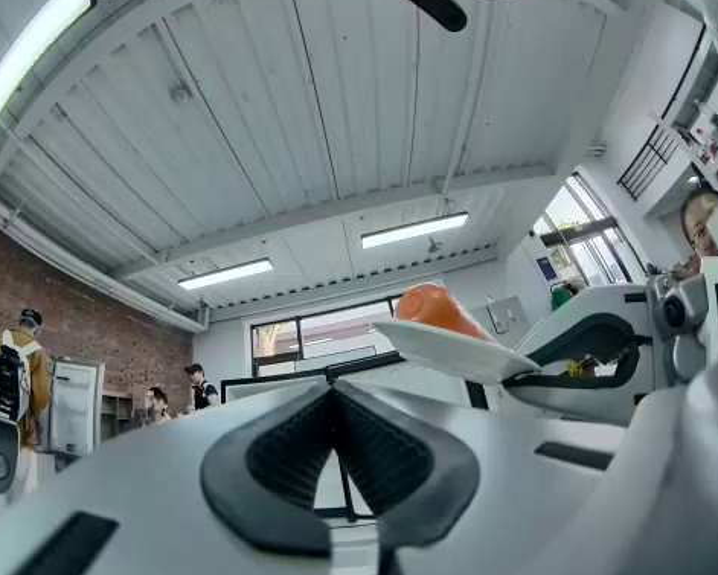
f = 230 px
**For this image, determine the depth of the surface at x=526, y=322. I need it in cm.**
It's 309.8 centimeters away.

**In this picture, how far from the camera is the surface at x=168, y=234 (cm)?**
The surface at x=168, y=234 sits about 193.6 centimeters away.

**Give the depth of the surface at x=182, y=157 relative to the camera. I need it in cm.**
131.6 centimeters from the camera.

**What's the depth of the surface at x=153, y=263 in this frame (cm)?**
It's 206.0 centimeters away.

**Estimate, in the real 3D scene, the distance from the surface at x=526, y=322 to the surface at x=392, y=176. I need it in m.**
~2.868 meters

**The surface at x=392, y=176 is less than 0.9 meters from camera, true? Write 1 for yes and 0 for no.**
0

